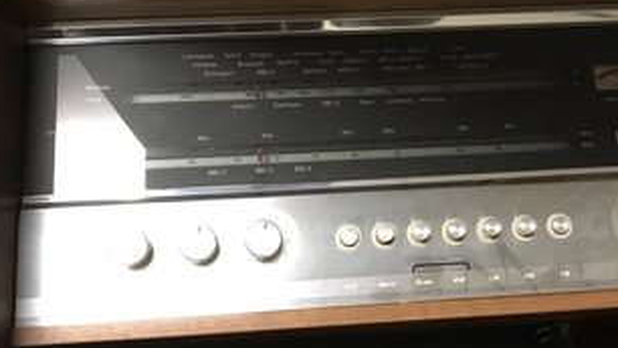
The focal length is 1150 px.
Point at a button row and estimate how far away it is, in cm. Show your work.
Location: (455, 231)
Endpoints: (336, 237), (572, 225)
Apparent size = sqrt((572 - 336)**2 + (237 - 225)**2) = 236 px
True size ~ 14.9 cm
Depth = focal length * true size / apparent size = 1150 * 14.9 / 236 = 72.6 cm
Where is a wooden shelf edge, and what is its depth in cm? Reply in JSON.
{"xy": [394, 316], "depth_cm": 70.8}
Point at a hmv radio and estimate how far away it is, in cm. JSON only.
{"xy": [374, 164], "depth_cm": 73.6}
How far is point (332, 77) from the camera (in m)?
0.746
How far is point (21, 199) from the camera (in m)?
0.716
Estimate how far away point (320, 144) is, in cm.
73.6
